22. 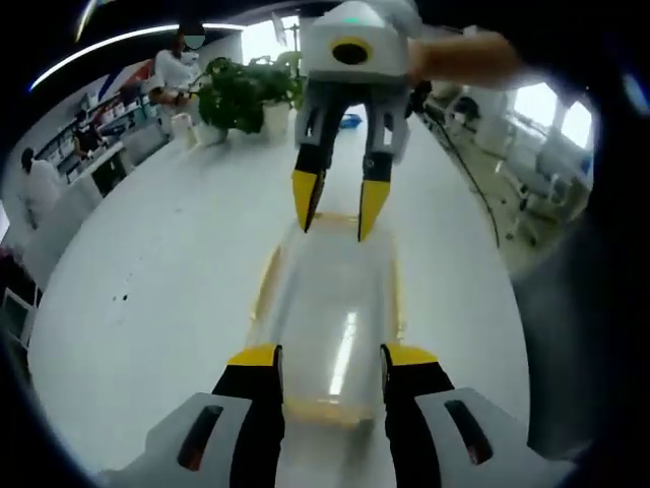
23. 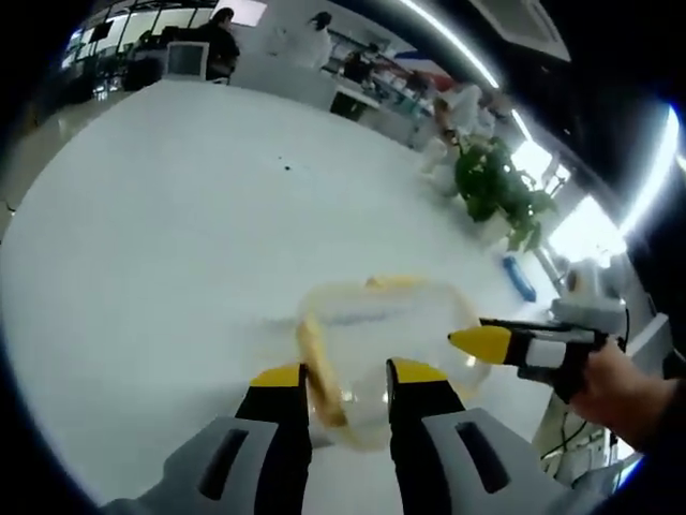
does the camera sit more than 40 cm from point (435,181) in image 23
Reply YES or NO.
YES

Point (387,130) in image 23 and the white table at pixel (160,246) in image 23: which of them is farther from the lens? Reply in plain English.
I think point (387,130) in image 23.

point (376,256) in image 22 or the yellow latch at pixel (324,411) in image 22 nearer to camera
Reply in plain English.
The nearer one is the yellow latch at pixel (324,411) in image 22.

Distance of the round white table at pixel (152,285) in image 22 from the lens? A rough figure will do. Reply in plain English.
I'd say 24 cm.

